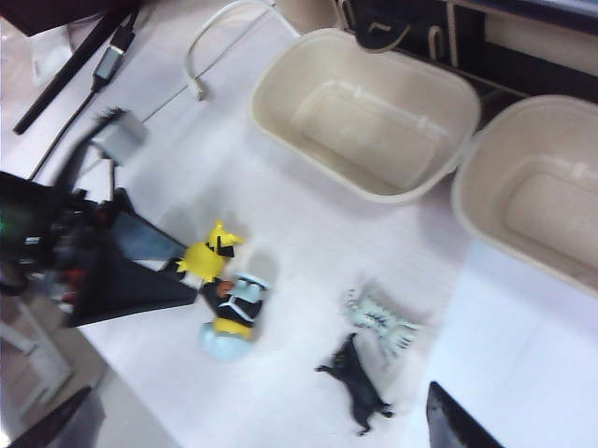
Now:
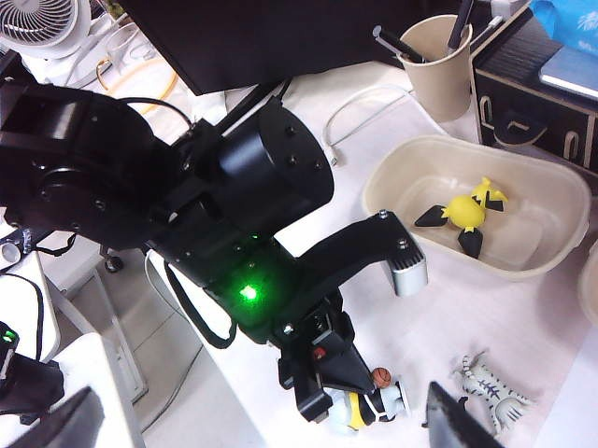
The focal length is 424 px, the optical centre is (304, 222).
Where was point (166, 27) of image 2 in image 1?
out of view
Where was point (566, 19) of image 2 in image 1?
out of view
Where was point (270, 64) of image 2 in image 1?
out of view
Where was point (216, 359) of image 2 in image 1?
[93, 343]
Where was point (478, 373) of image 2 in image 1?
[365, 305]
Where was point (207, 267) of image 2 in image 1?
moved
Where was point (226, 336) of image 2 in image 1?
hidden
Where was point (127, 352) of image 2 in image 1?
[43, 338]
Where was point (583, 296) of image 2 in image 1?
[458, 208]
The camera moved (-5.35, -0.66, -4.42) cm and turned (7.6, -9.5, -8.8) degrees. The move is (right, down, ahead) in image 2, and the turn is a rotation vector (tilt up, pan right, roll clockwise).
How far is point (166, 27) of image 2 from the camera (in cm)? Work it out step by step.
Same point in image 1: out of view, so can't triangulate
Estimated depth ≈ 53.5 cm
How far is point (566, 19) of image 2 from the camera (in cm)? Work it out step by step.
Same point in image 1: out of view, so can't triangulate
Estimated depth ≈ 29.5 cm
